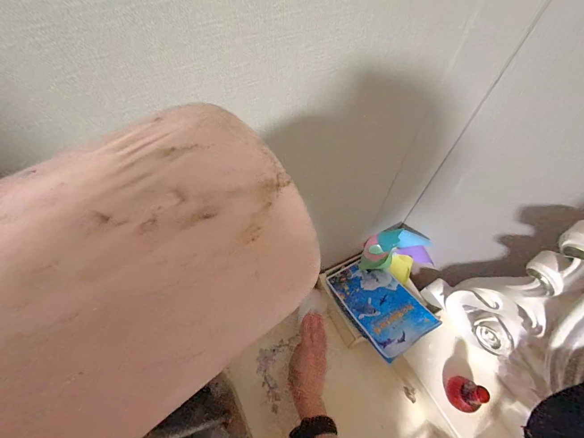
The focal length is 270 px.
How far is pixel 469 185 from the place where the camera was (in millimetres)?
453

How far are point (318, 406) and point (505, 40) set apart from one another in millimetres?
605

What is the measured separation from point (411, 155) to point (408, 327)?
327mm

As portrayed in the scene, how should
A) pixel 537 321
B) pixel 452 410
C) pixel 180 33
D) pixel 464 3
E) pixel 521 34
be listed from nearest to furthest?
pixel 180 33, pixel 464 3, pixel 521 34, pixel 537 321, pixel 452 410

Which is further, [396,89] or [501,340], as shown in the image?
[501,340]

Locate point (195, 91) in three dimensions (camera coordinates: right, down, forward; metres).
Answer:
(-0.066, -0.087, 0.188)

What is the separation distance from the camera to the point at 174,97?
0.185 m

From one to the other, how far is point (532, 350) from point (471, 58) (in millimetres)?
423

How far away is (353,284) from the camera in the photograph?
0.605m

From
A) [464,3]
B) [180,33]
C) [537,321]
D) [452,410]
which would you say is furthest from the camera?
[452,410]

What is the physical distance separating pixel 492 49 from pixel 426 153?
0.547 ft

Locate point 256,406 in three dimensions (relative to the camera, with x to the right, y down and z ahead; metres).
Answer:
(-0.071, 0.374, 0.542)

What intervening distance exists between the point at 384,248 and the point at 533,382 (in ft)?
1.026

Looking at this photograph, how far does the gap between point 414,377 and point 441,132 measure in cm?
45.7

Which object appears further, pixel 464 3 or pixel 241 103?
pixel 464 3

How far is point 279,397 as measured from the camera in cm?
54.7

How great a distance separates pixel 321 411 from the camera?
0.476m

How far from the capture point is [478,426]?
0.451m

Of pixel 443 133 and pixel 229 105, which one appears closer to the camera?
pixel 229 105

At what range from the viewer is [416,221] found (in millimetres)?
580

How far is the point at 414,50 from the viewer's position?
0.874 ft

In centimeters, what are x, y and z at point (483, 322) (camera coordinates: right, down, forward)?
(31.6, 17.2, 44.9)

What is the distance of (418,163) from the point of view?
495 mm
